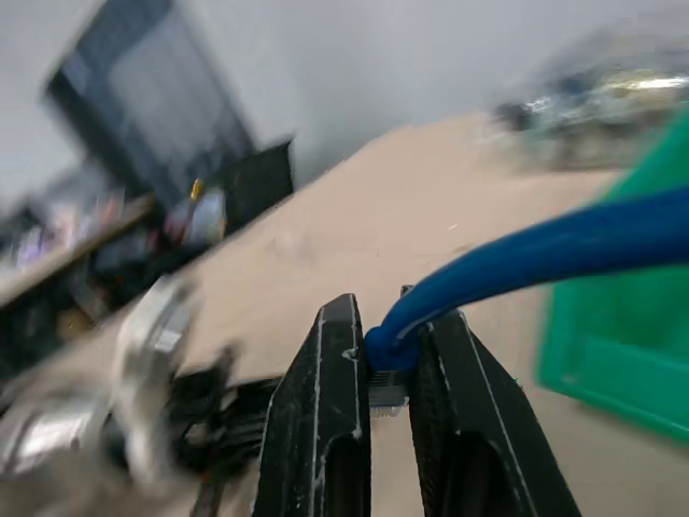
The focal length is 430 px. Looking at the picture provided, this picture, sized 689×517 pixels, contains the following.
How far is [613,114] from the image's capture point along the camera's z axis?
342 mm

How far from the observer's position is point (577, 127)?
1.220ft

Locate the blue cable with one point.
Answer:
(516, 252)

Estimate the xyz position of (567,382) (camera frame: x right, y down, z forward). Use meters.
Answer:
(0.091, 0.049, 0.167)

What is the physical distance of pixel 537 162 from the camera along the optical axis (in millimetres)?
408

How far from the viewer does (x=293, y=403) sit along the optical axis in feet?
0.210

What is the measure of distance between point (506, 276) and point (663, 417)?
13.9 centimetres

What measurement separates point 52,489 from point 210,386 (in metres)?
0.098

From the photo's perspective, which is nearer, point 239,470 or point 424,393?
point 424,393

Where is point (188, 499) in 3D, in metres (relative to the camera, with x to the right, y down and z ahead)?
(-0.083, 0.134, 0.234)

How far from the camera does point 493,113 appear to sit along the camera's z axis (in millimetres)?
431

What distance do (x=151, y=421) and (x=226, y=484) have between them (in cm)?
5.7

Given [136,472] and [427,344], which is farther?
[136,472]

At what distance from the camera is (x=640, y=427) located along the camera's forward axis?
16.3 cm

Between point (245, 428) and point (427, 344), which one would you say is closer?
point (427, 344)

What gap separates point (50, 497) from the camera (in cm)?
22.8

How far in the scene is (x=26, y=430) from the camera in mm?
223
